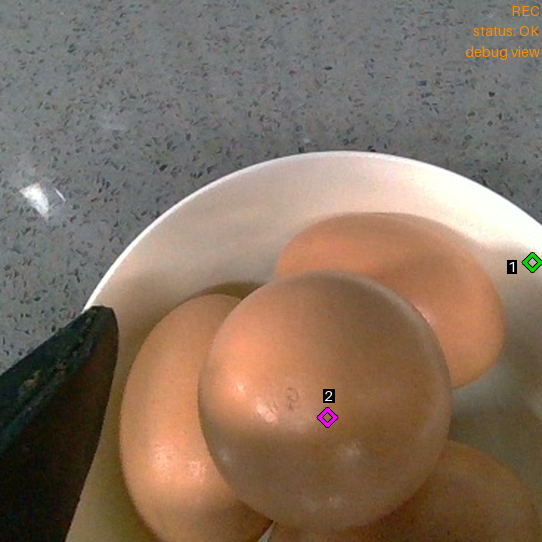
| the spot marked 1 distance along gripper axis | 2.6 centimeters. |
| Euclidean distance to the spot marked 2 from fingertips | 2.1 centimeters. |
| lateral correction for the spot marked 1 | Right. |
